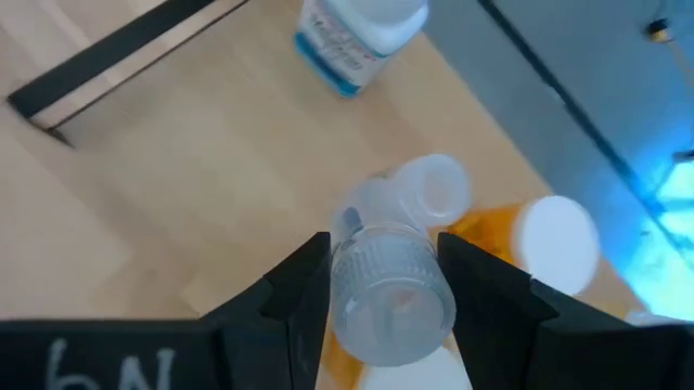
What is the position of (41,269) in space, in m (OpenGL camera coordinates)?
(-0.240, -0.059, -0.273)

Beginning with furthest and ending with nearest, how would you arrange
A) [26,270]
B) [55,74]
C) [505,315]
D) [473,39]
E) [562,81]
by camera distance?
[562,81]
[473,39]
[26,270]
[55,74]
[505,315]

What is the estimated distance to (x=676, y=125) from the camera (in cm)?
166.7

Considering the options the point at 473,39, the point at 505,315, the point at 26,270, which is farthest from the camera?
the point at 473,39

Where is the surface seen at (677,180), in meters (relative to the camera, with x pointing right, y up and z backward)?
(1.540, 0.064, -1.625)

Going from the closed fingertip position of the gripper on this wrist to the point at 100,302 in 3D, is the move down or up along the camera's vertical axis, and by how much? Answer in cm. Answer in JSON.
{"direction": "down", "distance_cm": 6.9}

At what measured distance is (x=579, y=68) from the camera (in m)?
1.535

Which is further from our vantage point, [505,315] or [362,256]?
[362,256]

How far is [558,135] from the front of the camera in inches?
57.25

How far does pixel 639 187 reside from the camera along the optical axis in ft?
5.092

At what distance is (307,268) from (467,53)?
1.479 metres

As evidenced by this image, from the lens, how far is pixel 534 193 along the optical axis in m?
0.238

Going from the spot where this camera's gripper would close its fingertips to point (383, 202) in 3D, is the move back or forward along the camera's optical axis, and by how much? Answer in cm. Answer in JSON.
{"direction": "forward", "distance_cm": 2.7}

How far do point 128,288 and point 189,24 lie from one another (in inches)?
8.66

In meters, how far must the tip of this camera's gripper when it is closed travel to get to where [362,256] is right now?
0.017

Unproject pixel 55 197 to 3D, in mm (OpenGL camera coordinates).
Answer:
(-236, -3, -281)

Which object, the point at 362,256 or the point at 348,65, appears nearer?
the point at 362,256

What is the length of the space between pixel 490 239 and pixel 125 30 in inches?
8.08

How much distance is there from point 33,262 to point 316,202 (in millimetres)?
246

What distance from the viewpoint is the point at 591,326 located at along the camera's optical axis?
0.058 metres

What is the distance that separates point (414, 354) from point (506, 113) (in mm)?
1480

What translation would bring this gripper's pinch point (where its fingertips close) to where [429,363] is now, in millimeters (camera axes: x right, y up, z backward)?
(20, -45, -21)

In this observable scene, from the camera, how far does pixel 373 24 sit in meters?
0.149

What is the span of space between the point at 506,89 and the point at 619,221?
76.1 centimetres

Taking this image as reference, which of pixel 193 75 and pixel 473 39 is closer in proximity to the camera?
pixel 193 75

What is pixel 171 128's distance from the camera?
0.177 metres

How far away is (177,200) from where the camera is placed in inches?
6.84
